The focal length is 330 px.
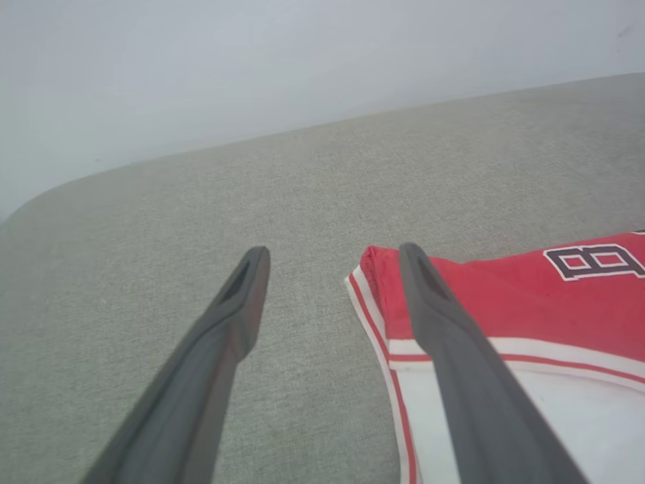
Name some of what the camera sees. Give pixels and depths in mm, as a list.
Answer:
- white sleeve (593, 430): 155 mm

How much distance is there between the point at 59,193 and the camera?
446 mm

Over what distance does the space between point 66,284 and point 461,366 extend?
349 mm

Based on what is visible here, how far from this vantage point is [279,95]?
610mm

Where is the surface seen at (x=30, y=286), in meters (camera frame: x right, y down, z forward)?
(-0.266, 0.040, 0.314)

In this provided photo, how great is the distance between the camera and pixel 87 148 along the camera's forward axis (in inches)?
24.89

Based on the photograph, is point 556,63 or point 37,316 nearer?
point 37,316

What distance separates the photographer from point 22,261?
346 mm

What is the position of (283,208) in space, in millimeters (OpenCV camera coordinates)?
(-37, -34, 328)

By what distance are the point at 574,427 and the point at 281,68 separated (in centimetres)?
61.7

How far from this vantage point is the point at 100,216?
37.5 cm

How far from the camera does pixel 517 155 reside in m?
0.336

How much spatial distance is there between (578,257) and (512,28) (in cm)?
57.8

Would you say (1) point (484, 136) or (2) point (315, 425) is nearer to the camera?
(2) point (315, 425)

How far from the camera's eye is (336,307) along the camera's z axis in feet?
0.792

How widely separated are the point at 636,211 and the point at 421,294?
1.017 feet

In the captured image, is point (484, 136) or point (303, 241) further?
point (484, 136)

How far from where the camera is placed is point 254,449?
7.52 inches
